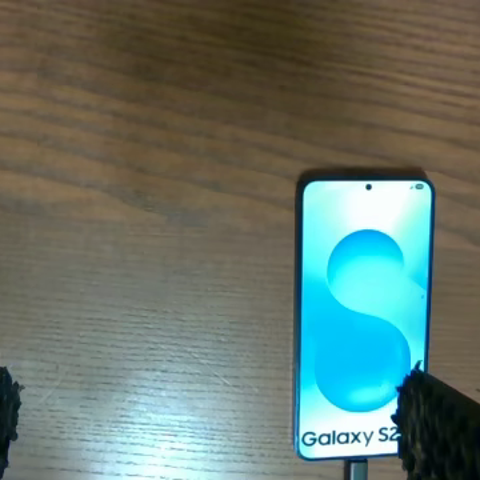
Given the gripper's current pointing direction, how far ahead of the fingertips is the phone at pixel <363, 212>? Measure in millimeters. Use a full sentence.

The approach depth from the fingertips to the phone at pixel <363, 212> is about 142 mm.

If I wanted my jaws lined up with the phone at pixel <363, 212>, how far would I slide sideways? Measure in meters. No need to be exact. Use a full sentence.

The left-right offset of the phone at pixel <363, 212> with respect to the end effector is 0.08 m to the right.

